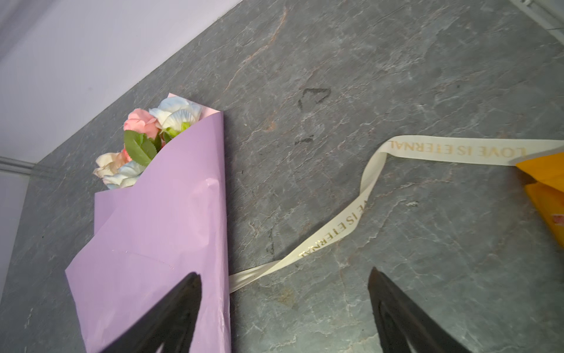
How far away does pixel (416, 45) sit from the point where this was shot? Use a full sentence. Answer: From the lens, pixel (416, 45) is about 24.7 cm away.
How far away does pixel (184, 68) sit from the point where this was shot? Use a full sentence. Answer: From the lens, pixel (184, 68) is about 43.3 cm away.
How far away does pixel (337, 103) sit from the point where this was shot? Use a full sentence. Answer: From the lens, pixel (337, 103) is about 26.8 cm away.
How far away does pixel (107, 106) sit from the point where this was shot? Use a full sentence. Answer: From the lens, pixel (107, 106) is about 53.4 cm away.
